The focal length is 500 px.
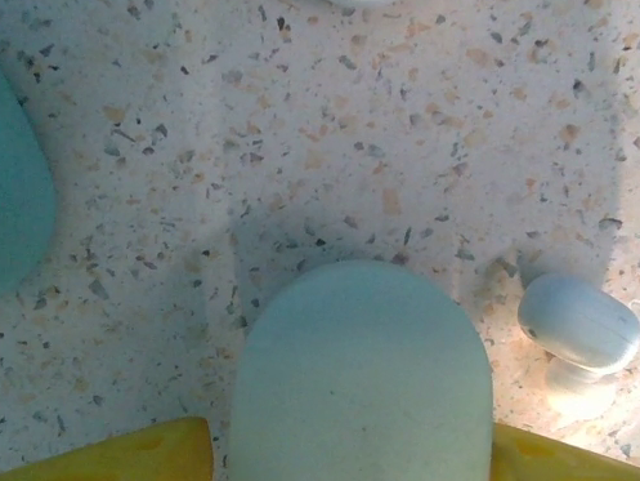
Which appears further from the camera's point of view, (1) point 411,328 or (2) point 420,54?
(2) point 420,54

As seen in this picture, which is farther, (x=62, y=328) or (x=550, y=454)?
(x=62, y=328)

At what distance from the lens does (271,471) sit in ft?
0.236

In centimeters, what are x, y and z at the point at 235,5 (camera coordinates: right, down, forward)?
(-1.6, -4.4, 9.7)

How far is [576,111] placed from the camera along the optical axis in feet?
0.315

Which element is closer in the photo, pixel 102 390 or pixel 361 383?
pixel 361 383

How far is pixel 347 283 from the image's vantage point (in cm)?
7.7

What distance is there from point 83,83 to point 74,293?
4.1 centimetres

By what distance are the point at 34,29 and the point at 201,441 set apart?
0.084 metres

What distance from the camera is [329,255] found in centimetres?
9.8

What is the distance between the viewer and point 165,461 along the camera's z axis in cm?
7.1

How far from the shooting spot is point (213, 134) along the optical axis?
0.098m

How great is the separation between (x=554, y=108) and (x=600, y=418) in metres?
0.062

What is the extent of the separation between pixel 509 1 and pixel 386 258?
0.177 ft

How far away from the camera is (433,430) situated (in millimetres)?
71

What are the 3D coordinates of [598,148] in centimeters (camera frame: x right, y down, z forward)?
(5.4, -1.8, 9.6)

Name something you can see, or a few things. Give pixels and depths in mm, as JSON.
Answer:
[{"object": "pale green case", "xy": [361, 406], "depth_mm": 71}, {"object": "white earbud", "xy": [578, 323], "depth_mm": 84}]

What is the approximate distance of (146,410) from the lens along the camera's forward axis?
0.100 m
